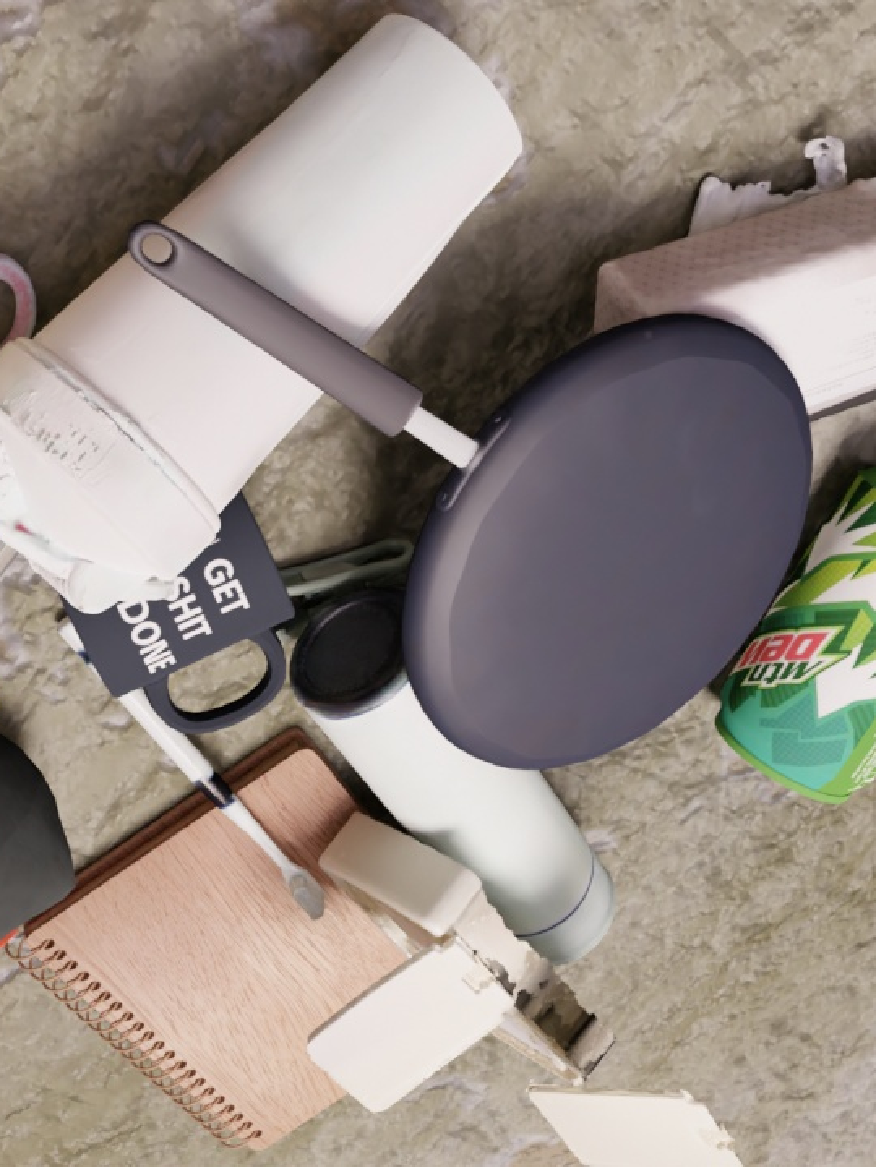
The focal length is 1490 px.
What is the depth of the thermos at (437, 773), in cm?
67.3
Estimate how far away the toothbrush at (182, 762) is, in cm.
64.8
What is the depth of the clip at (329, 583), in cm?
63.8
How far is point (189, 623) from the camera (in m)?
0.55
